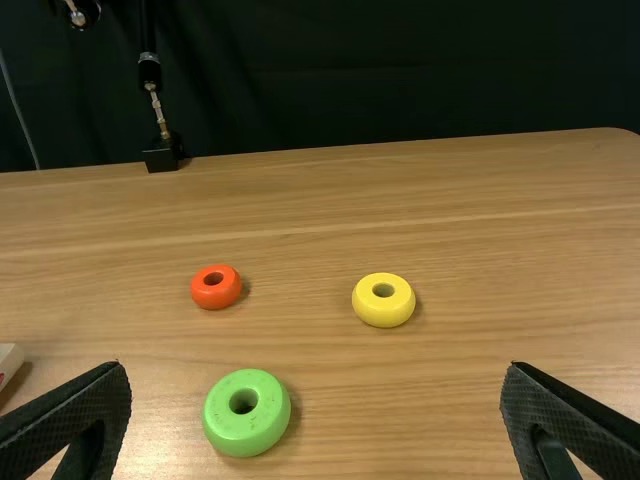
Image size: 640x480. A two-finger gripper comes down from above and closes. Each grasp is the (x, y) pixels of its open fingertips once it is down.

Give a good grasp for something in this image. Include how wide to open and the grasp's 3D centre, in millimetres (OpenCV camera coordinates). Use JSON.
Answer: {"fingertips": [[189, 443], [305, 394]], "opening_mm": 75, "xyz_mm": [-40, 110, 240]}

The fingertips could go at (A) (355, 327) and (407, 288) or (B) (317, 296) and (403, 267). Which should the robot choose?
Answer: A

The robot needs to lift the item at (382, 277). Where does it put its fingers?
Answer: [[338, 304], [427, 309]]

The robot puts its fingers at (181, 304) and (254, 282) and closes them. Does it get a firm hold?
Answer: Yes

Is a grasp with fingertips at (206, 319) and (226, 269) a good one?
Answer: Yes

